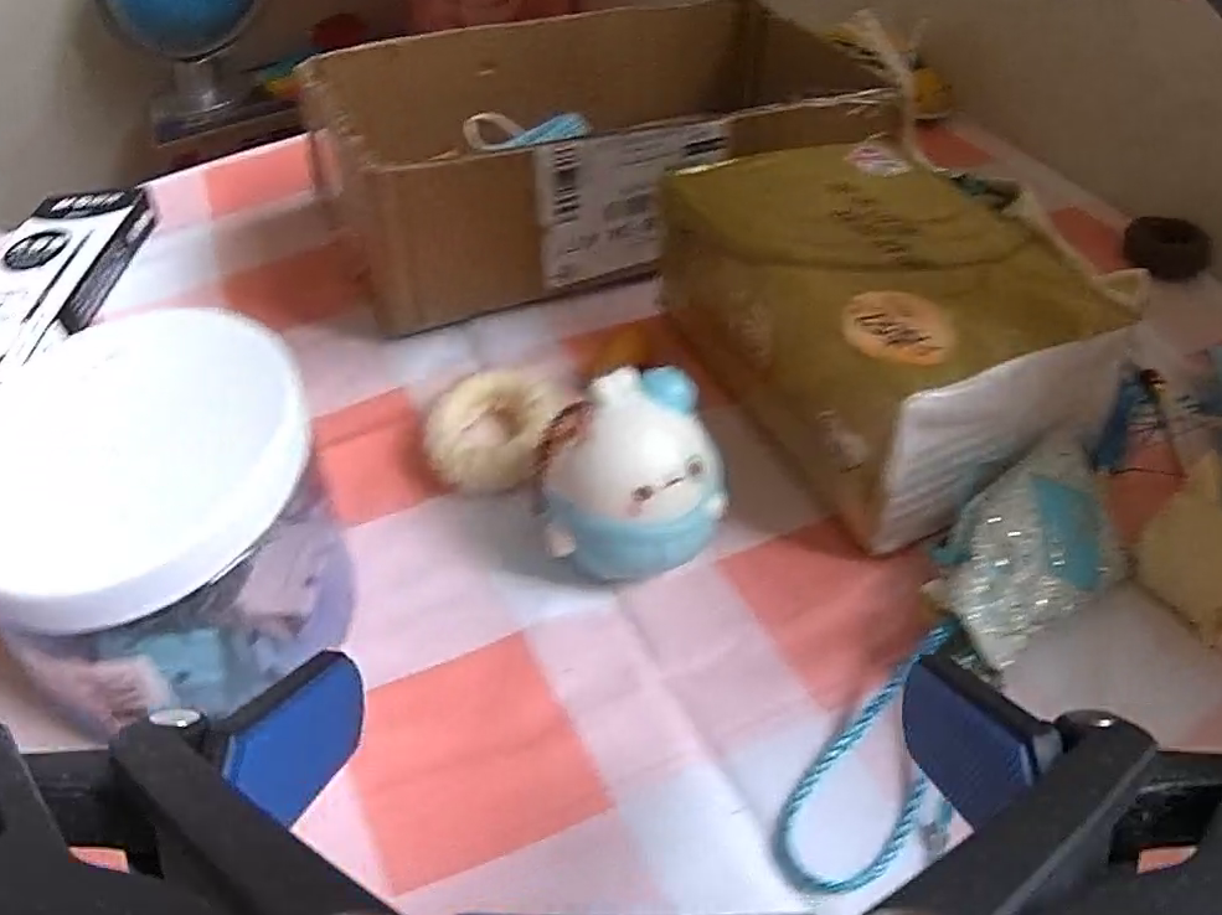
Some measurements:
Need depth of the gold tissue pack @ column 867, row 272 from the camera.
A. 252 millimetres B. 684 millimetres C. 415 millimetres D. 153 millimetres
A
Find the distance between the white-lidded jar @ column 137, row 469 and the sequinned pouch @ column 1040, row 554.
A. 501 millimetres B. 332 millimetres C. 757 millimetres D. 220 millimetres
D
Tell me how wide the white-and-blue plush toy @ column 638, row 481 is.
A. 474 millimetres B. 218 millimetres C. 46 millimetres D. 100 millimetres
C
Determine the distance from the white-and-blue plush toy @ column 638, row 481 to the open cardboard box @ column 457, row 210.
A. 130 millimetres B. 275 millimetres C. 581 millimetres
A
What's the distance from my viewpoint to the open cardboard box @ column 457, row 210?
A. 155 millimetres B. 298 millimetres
B
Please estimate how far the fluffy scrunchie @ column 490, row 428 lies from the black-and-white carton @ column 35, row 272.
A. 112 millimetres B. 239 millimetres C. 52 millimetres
B
